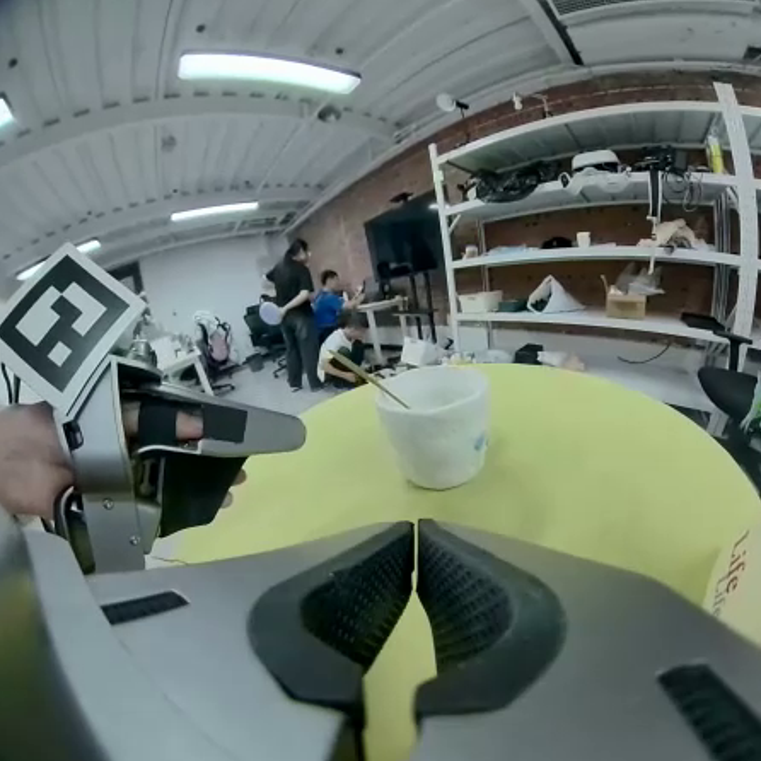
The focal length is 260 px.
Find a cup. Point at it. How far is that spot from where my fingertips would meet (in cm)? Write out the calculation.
Where the fingertips would meet: at (396, 512), depth ~ 10.7 cm
Cup: at (435, 427), depth ~ 20.1 cm
Ahead = object depth - fingertip depth = 20.1 - 10.7 = 9.4 cm
Right of the fingertips ~ 2.5 cm
Down from the fingertips ~ -2.5 cm
Straight-line distance = sqrt(ahead**2 + right**2 + down**2) = sqrt(9.4**2 + 2.5**2 + (-2.5)**2) = 10.0 cm
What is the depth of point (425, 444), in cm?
21.1
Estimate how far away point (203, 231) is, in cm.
381.8
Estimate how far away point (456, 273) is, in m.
2.75
